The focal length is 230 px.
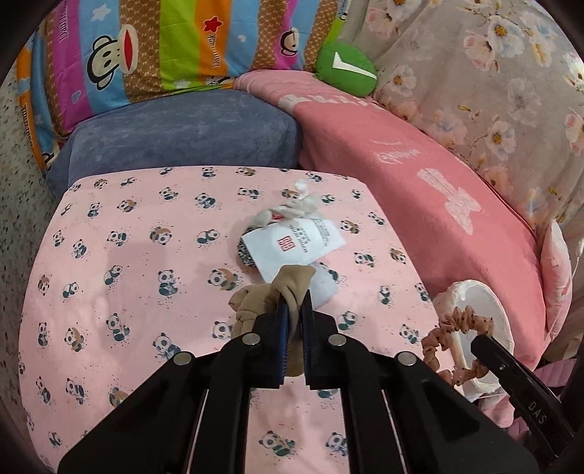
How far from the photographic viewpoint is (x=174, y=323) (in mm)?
208

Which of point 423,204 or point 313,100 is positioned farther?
point 313,100

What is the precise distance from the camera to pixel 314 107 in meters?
0.626

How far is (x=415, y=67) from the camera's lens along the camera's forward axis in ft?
2.398

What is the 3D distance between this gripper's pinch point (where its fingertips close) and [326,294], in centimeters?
12.1

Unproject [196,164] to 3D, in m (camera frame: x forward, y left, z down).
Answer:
(0.489, 0.245, -0.182)

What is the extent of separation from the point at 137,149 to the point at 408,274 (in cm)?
60.2

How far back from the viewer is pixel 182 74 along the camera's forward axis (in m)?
0.560

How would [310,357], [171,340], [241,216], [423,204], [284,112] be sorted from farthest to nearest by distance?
[284,112] → [423,204] → [241,216] → [171,340] → [310,357]

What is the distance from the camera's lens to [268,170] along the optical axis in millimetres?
416

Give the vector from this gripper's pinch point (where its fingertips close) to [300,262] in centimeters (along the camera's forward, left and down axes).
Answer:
(11.6, -0.4, -0.9)

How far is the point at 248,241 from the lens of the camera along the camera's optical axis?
9.80 inches

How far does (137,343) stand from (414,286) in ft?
1.311

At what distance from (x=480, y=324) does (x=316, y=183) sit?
370 mm

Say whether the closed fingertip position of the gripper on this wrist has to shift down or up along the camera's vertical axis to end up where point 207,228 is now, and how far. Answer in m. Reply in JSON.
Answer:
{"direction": "up", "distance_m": 0.050}

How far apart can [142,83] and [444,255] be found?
3.354 feet

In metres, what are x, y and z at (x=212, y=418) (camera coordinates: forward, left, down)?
(0.041, 0.022, 0.046)

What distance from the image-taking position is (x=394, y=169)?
1.619ft

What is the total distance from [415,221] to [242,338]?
50.8 centimetres

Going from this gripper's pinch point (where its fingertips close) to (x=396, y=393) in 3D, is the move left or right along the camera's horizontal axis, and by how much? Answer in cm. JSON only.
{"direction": "right", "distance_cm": 3.3}

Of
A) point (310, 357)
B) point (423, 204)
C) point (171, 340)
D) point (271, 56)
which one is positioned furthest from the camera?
point (271, 56)

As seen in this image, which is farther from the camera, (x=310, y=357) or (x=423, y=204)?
(x=423, y=204)

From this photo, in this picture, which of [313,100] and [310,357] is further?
[313,100]

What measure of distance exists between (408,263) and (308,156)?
1.611 ft

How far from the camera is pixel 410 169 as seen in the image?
1.691 feet

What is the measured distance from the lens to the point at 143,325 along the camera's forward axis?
19.4 cm

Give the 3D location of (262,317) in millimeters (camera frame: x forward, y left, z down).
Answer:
(93, 15, 34)
